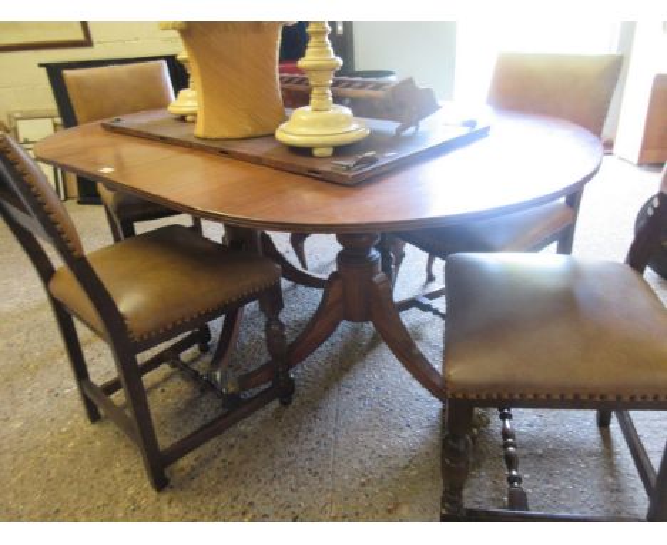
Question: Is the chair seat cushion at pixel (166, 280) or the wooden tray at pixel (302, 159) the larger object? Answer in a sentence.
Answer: The bigger one is the wooden tray.

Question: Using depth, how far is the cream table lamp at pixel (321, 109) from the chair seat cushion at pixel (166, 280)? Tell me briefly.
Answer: About 0.50 m.

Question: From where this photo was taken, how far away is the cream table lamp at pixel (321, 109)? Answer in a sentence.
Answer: That's 1.57 m.

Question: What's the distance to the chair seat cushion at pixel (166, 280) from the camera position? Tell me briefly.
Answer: Maybe 1.60 m.

